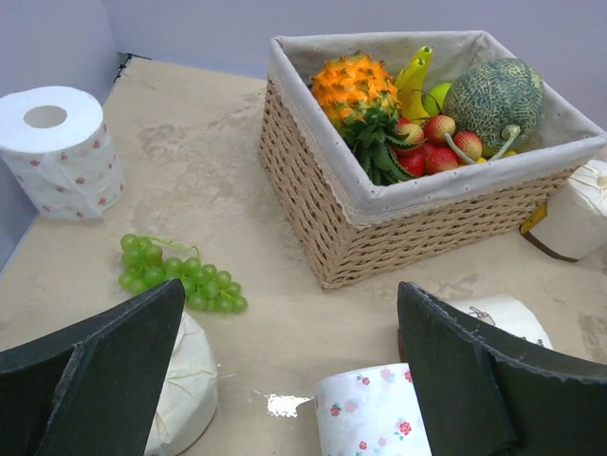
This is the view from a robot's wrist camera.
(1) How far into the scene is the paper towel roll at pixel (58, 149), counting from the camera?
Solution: The depth is 365 mm.
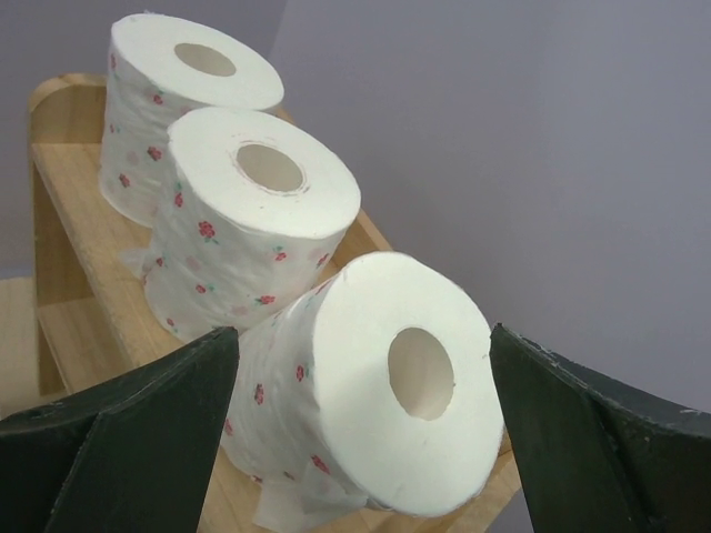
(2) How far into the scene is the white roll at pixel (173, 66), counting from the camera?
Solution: The depth is 264 mm.
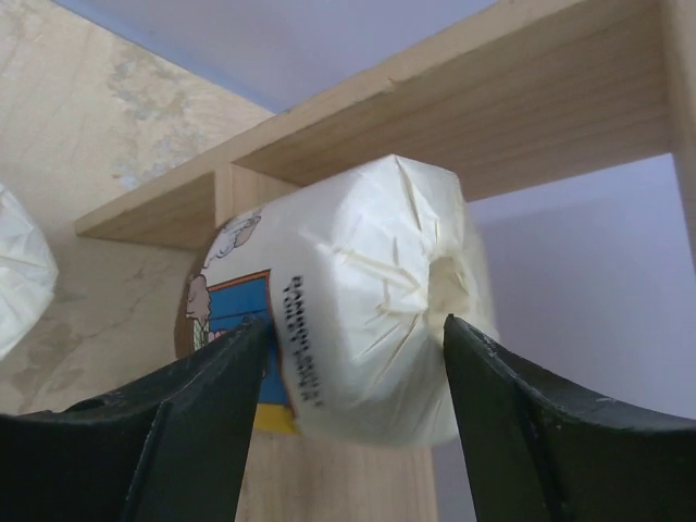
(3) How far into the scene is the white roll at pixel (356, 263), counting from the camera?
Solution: The depth is 130 mm.
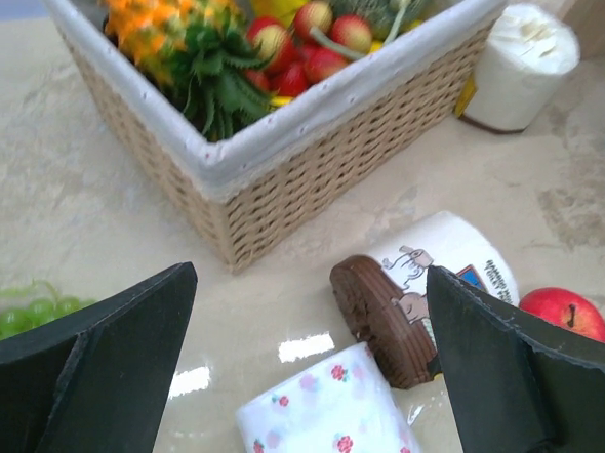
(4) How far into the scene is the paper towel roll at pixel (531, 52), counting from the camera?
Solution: The depth is 419 mm.
